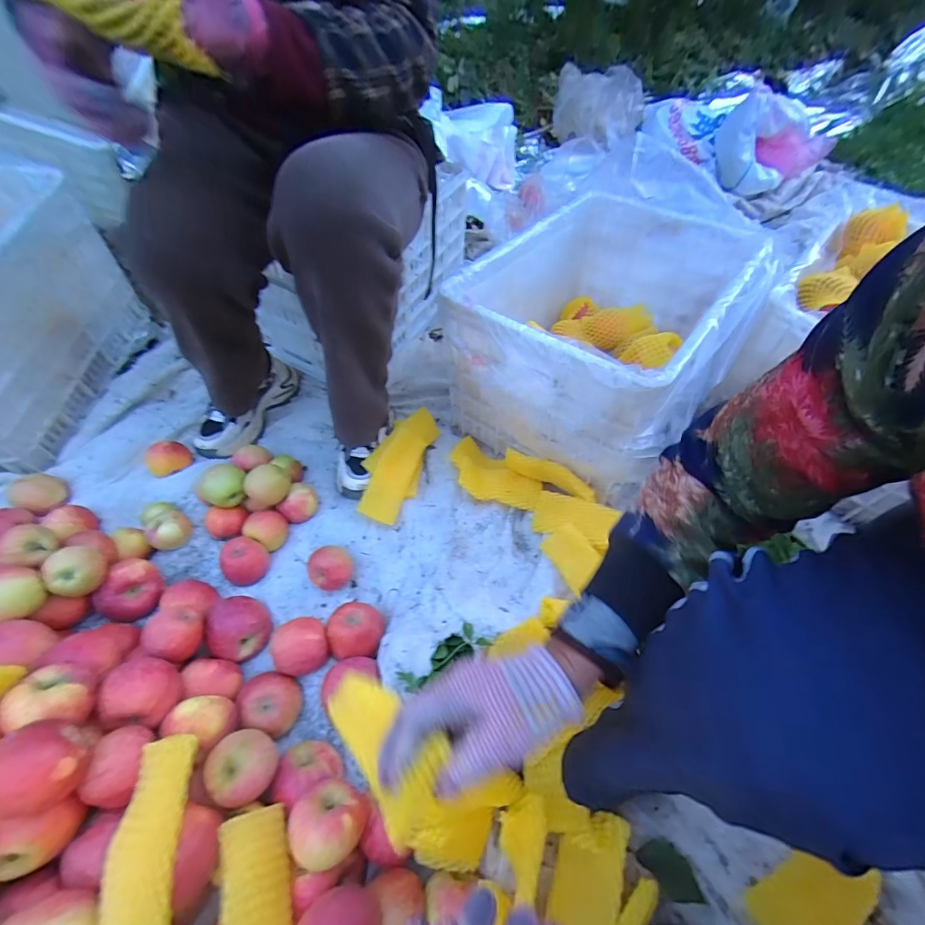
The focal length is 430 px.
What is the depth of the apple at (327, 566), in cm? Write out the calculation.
Endpoints: (307, 568), (354, 568)
Actual size ≈ 7.3 cm
Apparent size = 354 − 307 = 47 px
Distance from the camera = focal length × actual size ÷ apparent size = 430 × 7.3 ÷ 47 = 66.8 cm
